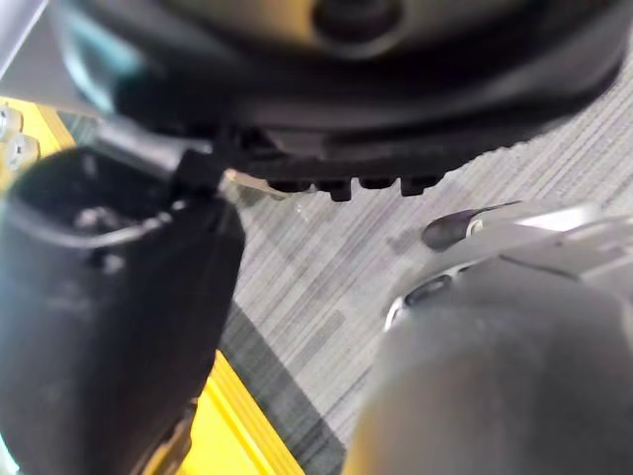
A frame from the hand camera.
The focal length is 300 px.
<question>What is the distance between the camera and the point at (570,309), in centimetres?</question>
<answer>~10.1 cm</answer>
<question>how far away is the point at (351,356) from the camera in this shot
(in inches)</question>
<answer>~26.5 in</answer>
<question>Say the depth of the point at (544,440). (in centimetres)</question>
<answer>~6.4 cm</answer>
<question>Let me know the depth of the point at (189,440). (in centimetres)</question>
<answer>~7.5 cm</answer>
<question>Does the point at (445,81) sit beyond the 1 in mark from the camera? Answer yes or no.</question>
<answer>yes</answer>
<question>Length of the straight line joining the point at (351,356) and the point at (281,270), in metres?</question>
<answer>~0.264 m</answer>
